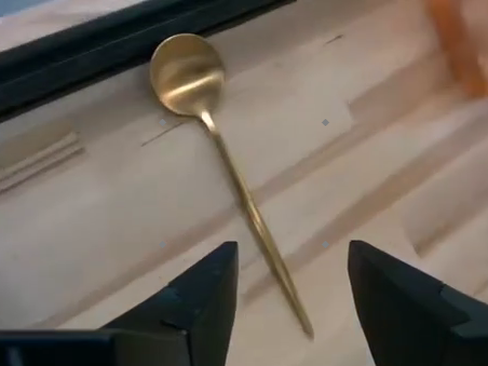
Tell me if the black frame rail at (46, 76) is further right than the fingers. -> no
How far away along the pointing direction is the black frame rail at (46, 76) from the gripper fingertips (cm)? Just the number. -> 6.7
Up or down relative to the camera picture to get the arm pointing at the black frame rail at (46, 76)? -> up
